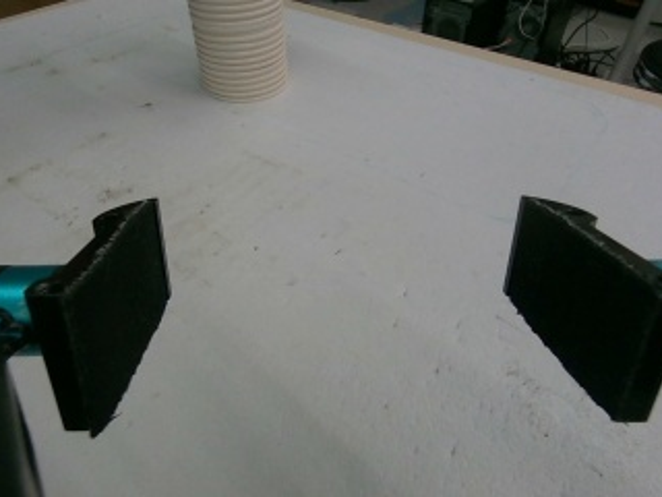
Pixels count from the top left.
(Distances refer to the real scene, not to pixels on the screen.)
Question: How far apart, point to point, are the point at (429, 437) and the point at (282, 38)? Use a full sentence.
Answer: A straight line from the point at (429, 437) to the point at (282, 38) would be 30.6 cm long.

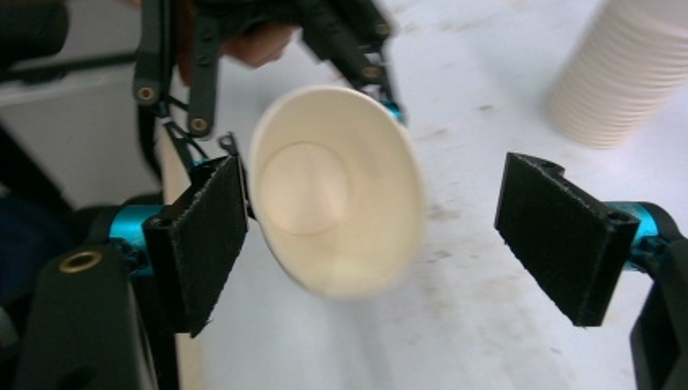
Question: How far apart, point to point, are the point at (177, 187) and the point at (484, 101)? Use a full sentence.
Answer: A straight line from the point at (177, 187) to the point at (484, 101) would be 26.6 cm long.

